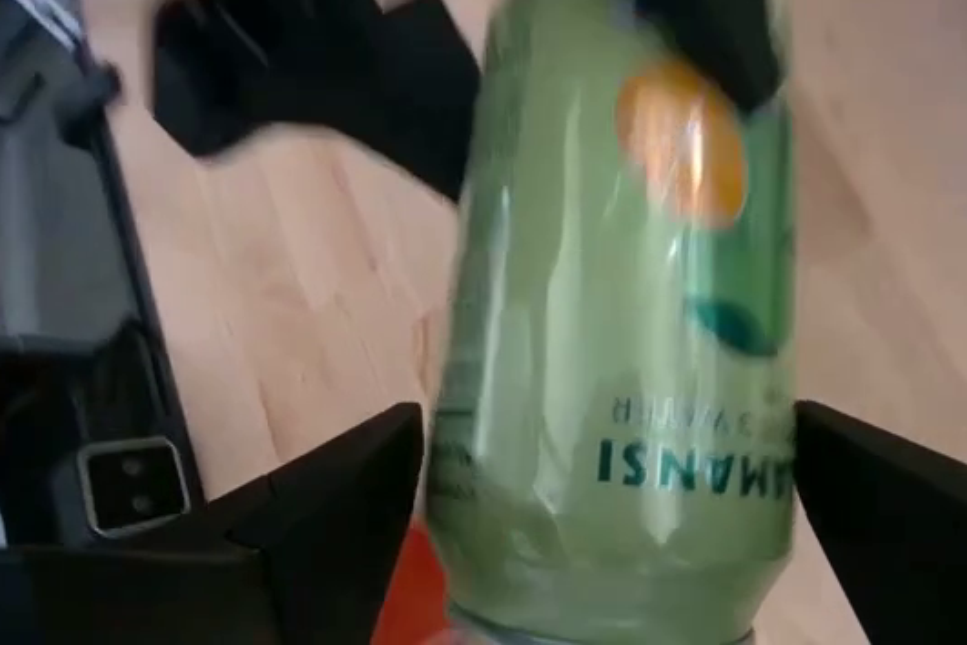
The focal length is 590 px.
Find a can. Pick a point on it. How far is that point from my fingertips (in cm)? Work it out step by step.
Where the fingertips would meet: at (612, 421), depth ~ 10.9 cm
Can: at (603, 354), depth ~ 8.4 cm
Ahead = object depth - fingertip depth = 8.4 - 10.9 = -2.5 cm
Right of the fingertips ~ -0.4 cm
Down from the fingertips ~ -1.4 cm
Straight-line distance = sqrt(ahead**2 + right**2 + down**2) = sqrt((-2.5)**2 + (-0.4)**2 + (-1.4)**2) = 2.9 cm
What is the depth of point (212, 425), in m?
0.303
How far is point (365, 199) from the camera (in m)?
0.278
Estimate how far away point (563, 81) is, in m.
0.093
